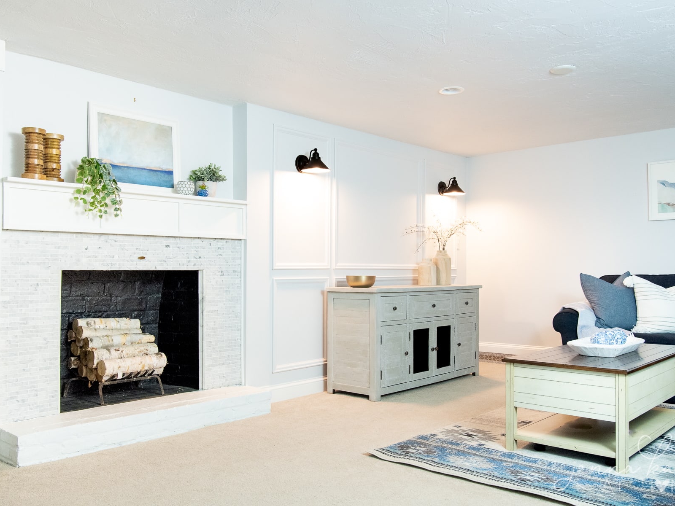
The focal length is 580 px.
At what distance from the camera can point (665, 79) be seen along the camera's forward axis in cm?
398

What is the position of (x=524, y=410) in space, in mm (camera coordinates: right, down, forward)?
(1305, 1102, 4059)

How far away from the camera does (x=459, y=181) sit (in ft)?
21.8

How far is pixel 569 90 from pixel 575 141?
1.96 meters

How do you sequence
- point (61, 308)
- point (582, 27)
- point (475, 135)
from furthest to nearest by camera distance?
1. point (475, 135)
2. point (61, 308)
3. point (582, 27)

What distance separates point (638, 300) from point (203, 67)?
12.6ft

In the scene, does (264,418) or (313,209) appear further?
(313,209)

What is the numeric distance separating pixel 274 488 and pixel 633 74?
11.2 feet

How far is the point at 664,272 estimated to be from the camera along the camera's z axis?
5408mm

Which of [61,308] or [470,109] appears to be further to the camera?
[470,109]

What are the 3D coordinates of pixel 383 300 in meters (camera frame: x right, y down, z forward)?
(0.36, 0.37, 4.53)

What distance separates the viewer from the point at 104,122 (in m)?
3.77

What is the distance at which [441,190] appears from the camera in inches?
248

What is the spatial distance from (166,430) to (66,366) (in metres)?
0.93

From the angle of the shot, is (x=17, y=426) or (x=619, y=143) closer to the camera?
(x=17, y=426)

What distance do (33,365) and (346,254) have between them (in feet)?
8.90

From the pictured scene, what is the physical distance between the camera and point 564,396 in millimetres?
2845

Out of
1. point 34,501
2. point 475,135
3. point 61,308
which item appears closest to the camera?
point 34,501

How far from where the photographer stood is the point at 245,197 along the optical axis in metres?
4.43

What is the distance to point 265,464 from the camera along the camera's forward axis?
3.02 m

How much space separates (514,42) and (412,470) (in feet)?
7.83

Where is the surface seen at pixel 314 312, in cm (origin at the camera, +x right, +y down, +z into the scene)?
(-19, 50, 491)

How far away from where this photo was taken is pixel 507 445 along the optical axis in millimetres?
3106
